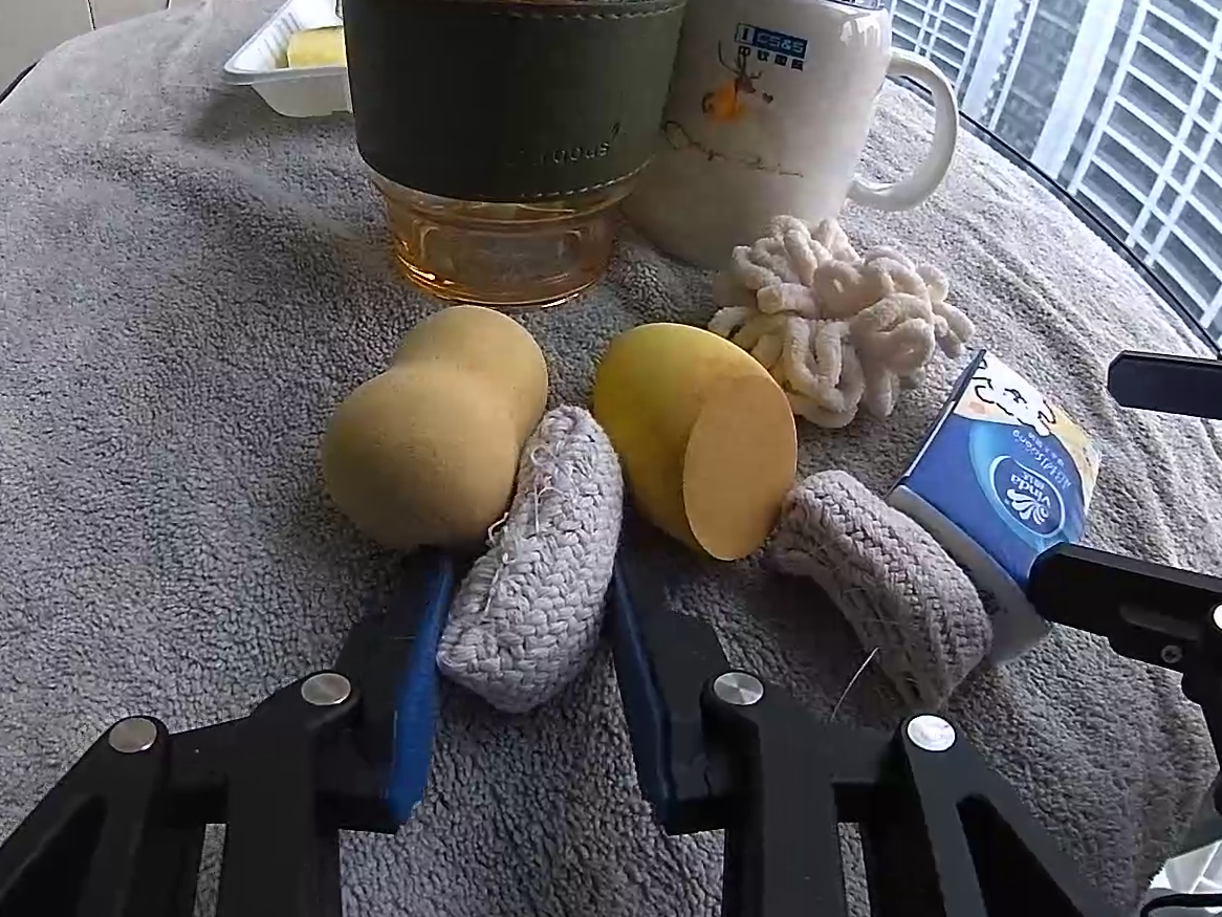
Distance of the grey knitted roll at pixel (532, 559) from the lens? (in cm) The depth is 10.5 cm.
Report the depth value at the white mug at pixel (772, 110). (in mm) About 161 mm.
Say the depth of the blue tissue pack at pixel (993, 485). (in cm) Around 11.9 cm.
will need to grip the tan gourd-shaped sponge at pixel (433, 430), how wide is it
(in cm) The tan gourd-shaped sponge at pixel (433, 430): about 3.4 cm.
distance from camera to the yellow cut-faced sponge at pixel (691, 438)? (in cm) I'd say 11.5 cm.
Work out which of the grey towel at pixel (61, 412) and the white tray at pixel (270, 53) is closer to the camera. It's the grey towel.
